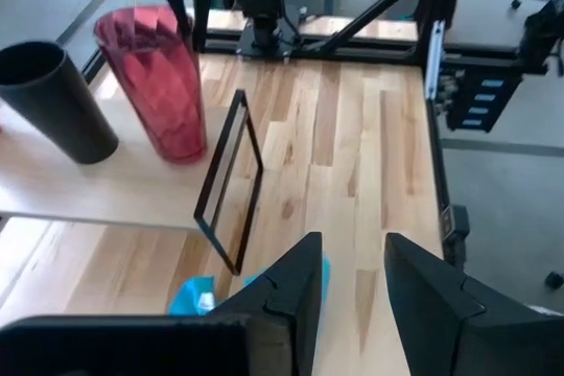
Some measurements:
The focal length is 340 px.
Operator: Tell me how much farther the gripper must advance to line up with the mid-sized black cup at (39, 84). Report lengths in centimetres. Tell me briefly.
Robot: Approx. 24 cm.
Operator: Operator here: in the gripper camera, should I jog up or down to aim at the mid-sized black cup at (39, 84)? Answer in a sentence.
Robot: The answer is up.
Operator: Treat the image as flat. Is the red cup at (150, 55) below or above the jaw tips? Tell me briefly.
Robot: In the image, the red cup at (150, 55) is above the jaw tips.
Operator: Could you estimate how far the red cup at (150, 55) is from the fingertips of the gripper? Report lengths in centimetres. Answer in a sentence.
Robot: It measures 29 cm.
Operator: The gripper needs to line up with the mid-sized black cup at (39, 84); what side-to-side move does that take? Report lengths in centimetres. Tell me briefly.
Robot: Approximately 29 cm left.
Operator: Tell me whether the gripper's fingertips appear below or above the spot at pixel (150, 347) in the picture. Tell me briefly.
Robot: In the picture, the gripper's fingertips are above the spot at pixel (150, 347).
